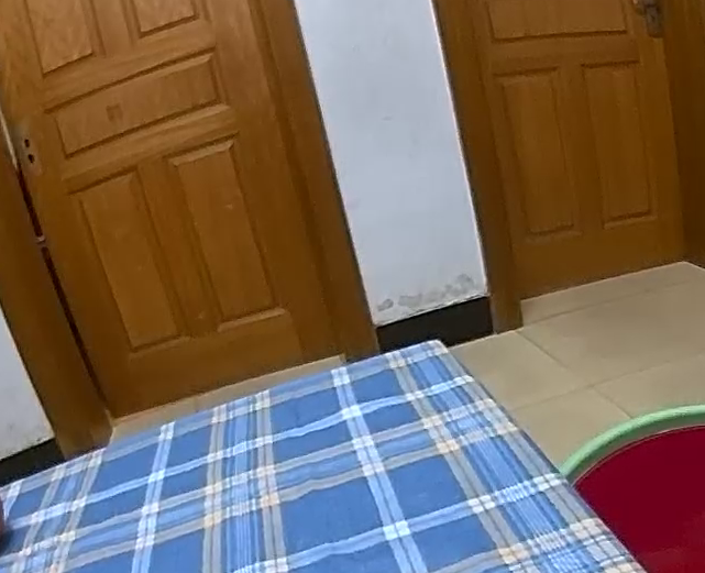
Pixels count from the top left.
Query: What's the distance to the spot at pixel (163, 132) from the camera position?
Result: Seen from the camera, the spot at pixel (163, 132) lies at a depth of 1.96 meters.
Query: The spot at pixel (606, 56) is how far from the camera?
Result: The distance from the camera to the spot at pixel (606, 56) is 2.12 meters.
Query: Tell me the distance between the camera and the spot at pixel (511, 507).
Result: The spot at pixel (511, 507) has a depth from the camera of 0.33 meters.
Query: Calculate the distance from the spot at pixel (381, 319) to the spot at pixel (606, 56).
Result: The straight-line distance between the spot at pixel (381, 319) and the spot at pixel (606, 56) is 1.18 meters.
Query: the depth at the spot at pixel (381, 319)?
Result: The camera's distance to the spot at pixel (381, 319) comes out to 1.97 meters.
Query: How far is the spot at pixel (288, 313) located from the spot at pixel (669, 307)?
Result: The straight-line distance between the spot at pixel (288, 313) and the spot at pixel (669, 307) is 1.17 meters.
